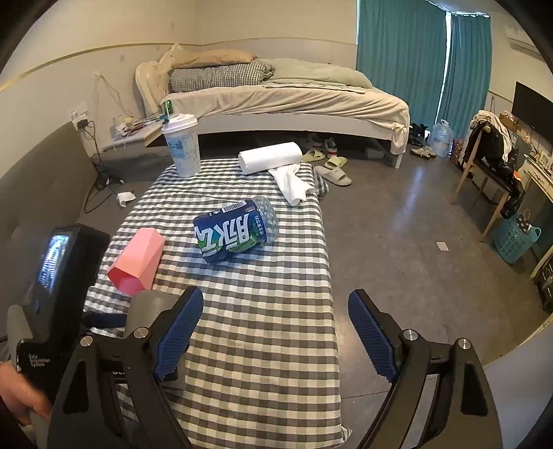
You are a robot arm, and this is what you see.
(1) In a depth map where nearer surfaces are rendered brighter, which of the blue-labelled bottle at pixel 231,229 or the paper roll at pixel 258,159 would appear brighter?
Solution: the blue-labelled bottle
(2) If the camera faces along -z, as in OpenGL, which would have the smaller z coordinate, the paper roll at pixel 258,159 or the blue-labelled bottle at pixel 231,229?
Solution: the paper roll
